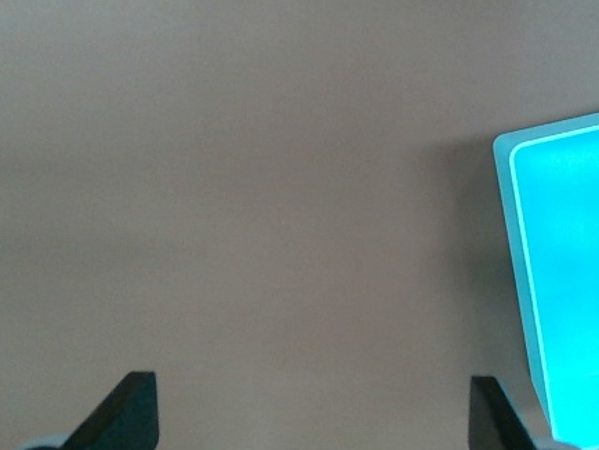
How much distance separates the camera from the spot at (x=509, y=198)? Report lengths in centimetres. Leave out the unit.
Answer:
47
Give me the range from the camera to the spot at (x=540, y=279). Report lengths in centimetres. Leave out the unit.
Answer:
56
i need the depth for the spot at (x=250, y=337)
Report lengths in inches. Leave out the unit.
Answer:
25
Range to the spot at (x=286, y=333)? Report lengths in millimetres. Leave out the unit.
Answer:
622
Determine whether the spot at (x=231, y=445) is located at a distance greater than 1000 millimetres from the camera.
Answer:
no
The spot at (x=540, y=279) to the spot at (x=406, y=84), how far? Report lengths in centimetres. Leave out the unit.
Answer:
26
